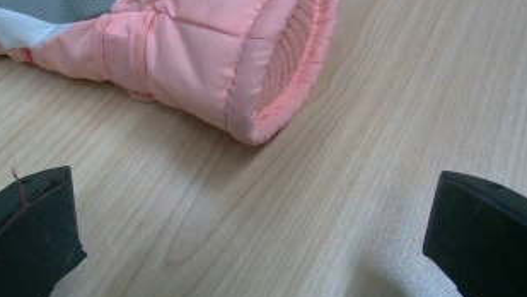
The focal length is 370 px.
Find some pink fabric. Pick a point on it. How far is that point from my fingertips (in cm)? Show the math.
Where the fingertips would meet: pixel (248, 195), depth ≈ 11.4 cm
Pink fabric: pixel (200, 43), depth ≈ 10.7 cm
Ahead = object depth − fingertip depth = 10.7 − 11.4 = -0.7 cm
Right of the fingertips ≈ -1.4 cm
Down from the fingertips ≈ -4.4 cm
Straight-line distance = √(ahead² + right² + down²) = √((-0.7)² + (-1.4)² + (-4.4)²) = 4.7 cm
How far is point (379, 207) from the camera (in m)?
0.116
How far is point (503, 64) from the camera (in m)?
0.147
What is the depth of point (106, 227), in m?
0.117
